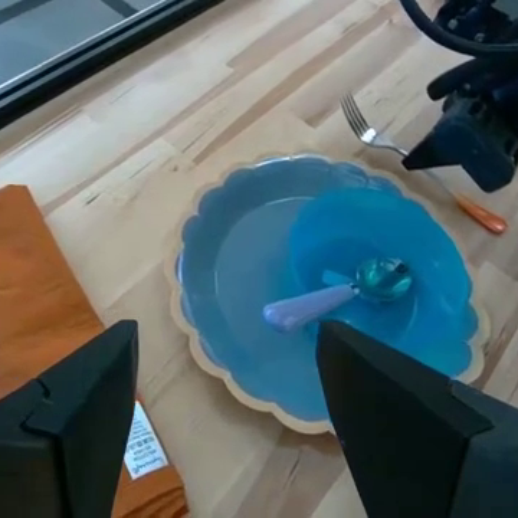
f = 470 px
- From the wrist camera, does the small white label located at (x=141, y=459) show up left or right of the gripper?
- Left, that's it.
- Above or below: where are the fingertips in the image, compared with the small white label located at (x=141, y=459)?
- In the image, the fingertips are above the small white label located at (x=141, y=459).
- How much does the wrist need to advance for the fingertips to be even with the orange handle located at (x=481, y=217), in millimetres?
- That'd be 280 millimetres.
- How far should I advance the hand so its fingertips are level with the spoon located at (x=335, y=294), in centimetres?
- 20.0 centimetres along the approach axis.
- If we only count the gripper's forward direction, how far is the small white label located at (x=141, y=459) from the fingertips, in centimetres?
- Something like 10.2 centimetres.
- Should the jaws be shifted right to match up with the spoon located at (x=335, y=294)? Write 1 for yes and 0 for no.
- 1
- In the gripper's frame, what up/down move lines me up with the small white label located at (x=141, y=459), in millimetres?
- Shift 128 millimetres down.
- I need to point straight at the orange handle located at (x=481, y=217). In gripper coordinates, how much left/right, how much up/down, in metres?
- You'd move 0.228 metres right and 0.040 metres down.
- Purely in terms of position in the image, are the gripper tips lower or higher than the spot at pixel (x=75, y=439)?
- The gripper tips are higher in the image.
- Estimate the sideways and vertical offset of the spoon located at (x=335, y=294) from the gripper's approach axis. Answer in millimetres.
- It's 87 millimetres right and 74 millimetres down in the gripper's frame.
